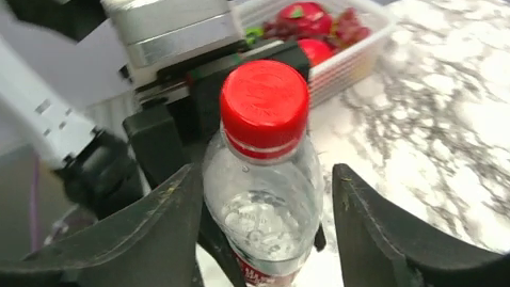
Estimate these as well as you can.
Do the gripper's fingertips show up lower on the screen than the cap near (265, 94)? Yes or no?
yes

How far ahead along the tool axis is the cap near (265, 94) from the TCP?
0.6 inches

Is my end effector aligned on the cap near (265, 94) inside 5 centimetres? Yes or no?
yes

